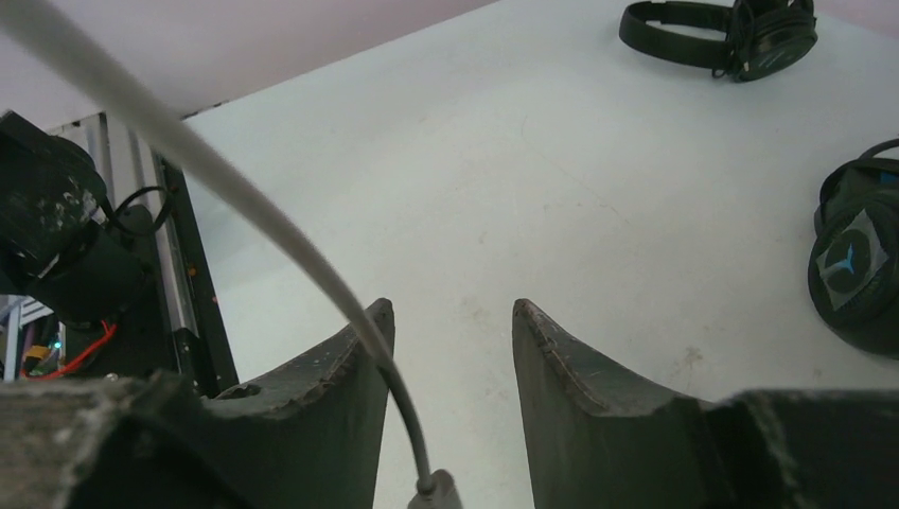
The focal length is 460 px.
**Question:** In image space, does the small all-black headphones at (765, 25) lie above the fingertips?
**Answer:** Yes.

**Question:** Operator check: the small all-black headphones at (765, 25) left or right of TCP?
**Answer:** The answer is right.

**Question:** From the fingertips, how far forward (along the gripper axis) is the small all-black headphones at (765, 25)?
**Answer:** I'd say 0.330 meters.

